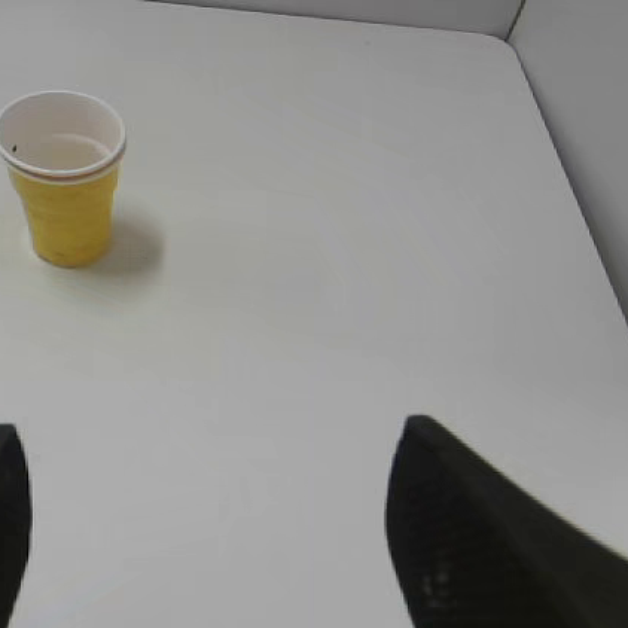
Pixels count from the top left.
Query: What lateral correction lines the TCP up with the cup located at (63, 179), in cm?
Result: About 7.3 centimetres left, I think.
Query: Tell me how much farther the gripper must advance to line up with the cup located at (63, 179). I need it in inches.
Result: Estimated 10.9 inches.
